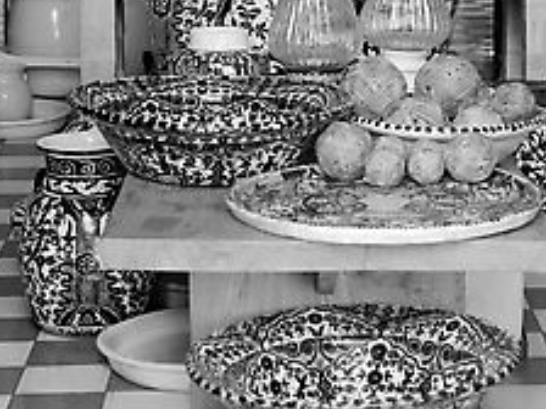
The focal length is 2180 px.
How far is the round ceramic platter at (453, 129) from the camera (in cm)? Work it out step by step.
Endpoints: (355, 123), (530, 127)
Actual size ≈ 30.7 cm
Apparent size = √((530 − 355)² + (127 − 123)²) = 175 px
Distance from the camera = focal length × actual size ÷ apparent size = 2180 × 30.7 ÷ 175 = 382.4 cm
